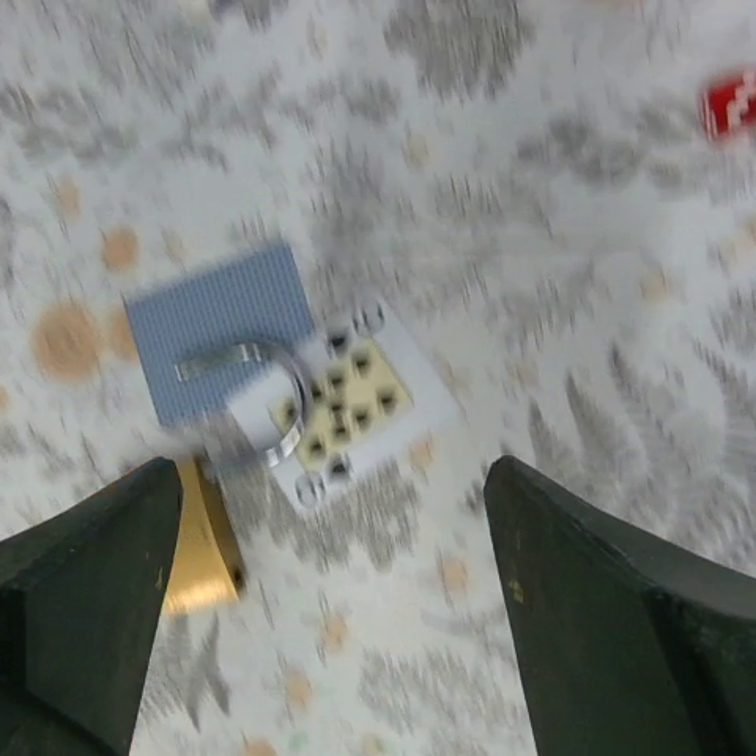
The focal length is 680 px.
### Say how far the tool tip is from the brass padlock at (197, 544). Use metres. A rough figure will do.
0.17 m.

